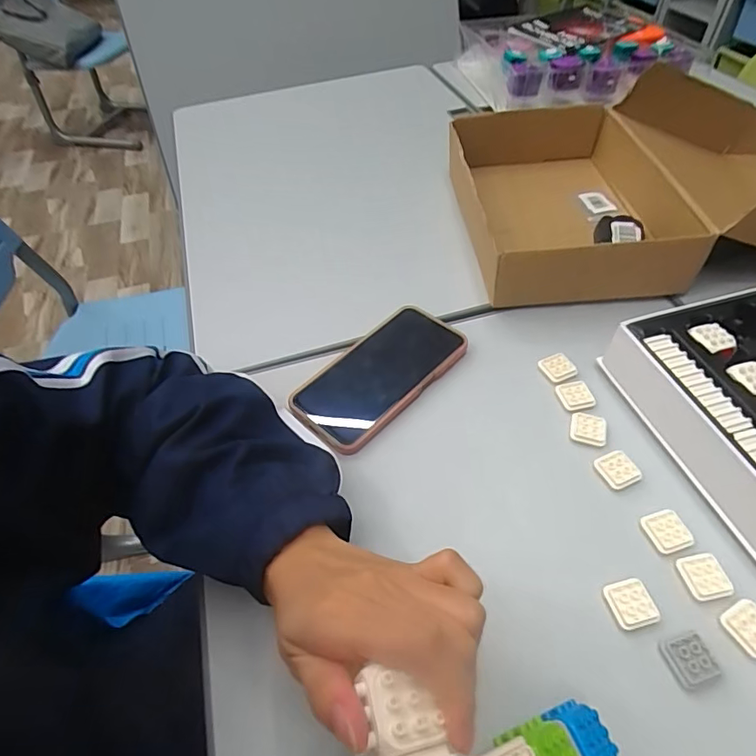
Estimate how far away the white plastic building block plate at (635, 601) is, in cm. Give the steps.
Edges: (619, 581), (643, 627)
Actual size across the view ≈ 3.4 cm
Apparent size = sqrt((643 - 619)^2 + (627 - 581)^2) = 52 px
Focal length ≈ 490 px
Depth = focal length * actual size / apparent size = 490 * 3.4 / 52 = 32.0 cm
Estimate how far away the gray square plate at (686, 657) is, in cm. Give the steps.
Edges: (675, 636), (705, 685)
Actual size across the view ≈ 3.5 cm
Apparent size = sqrt((705 - 675)^2 + (685 - 636)^2) = 57 px
Depth = focal length * actual size / apparent size = 490 * 3.5 / 57 = 30.1 cm
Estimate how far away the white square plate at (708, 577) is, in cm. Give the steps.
Edges: (692, 555), (717, 600)
Actual size across the view ≈ 3.4 cm
Apparent size = sqrt((717 - 692)^2 + (600 - 555)^2) = 51 px
Depth = focal length * actual size / apparent size = 490 * 3.4 / 51 = 32.7 cm
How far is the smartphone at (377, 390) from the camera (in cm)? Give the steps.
Edges: (313, 434), (440, 320)
Actual size across the view ≈ 16.0 cm
Apparent size = sqrt((440 - 313)^2 + (434 - 320)^2) = 171 px
Depth = focal length * actual size / apparent size = 490 * 16.0 / 171 = 45.8 cm
